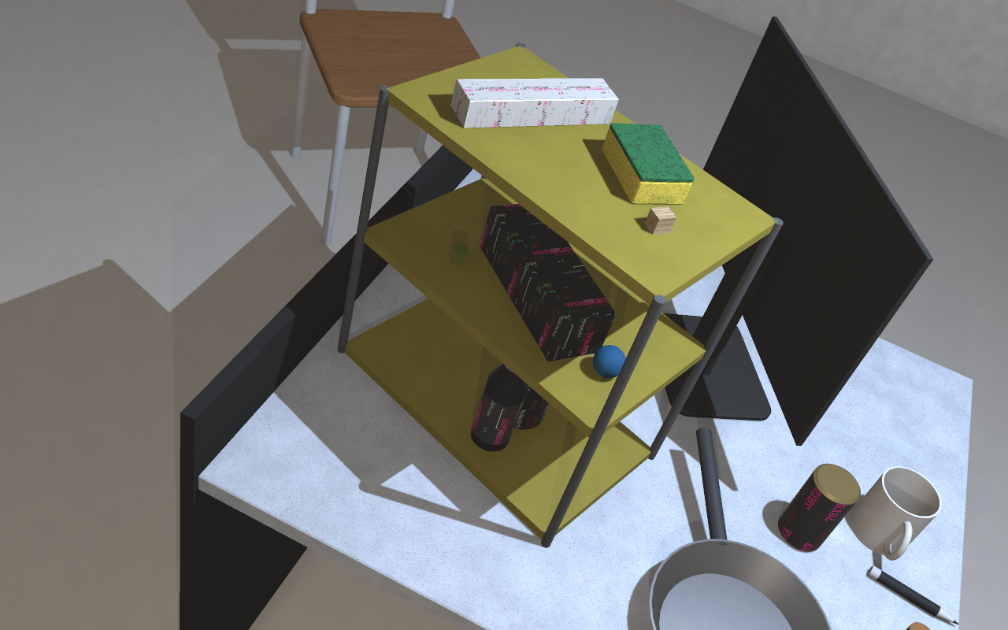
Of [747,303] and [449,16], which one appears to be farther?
[449,16]

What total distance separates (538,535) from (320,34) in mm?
1631

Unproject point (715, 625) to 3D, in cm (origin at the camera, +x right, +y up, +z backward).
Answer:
(26.7, -39.2, -122.2)

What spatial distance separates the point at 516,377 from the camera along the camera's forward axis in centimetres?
124.1

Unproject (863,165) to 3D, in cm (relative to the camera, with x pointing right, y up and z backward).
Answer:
(44.1, 18.3, -118.7)

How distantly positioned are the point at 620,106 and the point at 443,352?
2238 millimetres

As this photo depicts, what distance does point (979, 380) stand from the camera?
9.216 feet

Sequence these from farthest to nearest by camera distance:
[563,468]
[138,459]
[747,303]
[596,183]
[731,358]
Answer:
[138,459] → [731,358] → [747,303] → [563,468] → [596,183]

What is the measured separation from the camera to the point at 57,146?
2.61m

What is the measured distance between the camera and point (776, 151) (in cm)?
139.4

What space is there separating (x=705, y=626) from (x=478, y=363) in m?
0.49

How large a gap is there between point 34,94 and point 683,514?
7.562ft

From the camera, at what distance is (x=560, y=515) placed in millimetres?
1202

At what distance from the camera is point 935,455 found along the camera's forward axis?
1546 mm

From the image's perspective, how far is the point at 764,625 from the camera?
1.24 meters

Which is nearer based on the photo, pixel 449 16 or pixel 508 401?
pixel 508 401

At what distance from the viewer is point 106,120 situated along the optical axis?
2.74 meters
